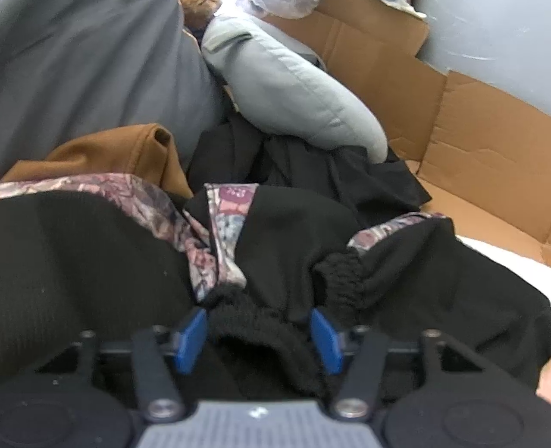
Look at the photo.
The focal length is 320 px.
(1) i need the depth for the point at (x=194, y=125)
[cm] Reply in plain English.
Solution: Depth: 30.4 cm.
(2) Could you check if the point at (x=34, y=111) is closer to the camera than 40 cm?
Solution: yep
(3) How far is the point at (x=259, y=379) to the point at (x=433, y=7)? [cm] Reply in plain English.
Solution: The distance is about 57.4 cm.
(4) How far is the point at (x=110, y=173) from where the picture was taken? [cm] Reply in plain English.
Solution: I'd say 22.1 cm.
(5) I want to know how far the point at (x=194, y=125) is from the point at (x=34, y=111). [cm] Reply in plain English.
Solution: About 15.9 cm apart.
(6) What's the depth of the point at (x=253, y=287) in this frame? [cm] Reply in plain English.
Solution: Looks like 22.0 cm.
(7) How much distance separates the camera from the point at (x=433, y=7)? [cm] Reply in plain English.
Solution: About 39.2 cm.
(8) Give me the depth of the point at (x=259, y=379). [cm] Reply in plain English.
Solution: 18.9 cm or so.
